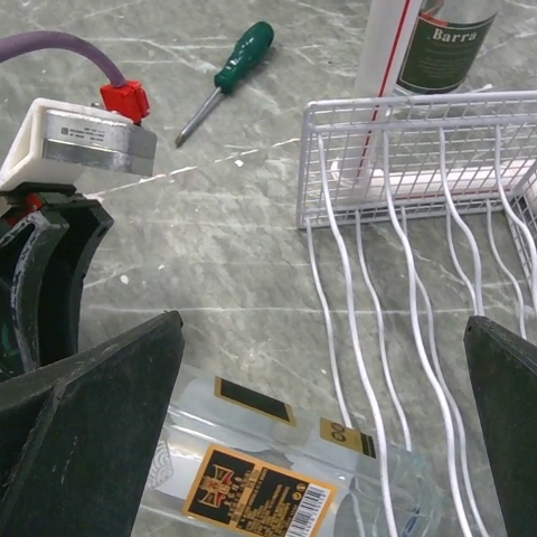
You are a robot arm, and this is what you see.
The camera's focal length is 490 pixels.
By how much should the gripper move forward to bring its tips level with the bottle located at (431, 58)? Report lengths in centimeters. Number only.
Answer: 33.0
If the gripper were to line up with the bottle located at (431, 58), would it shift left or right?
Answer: right
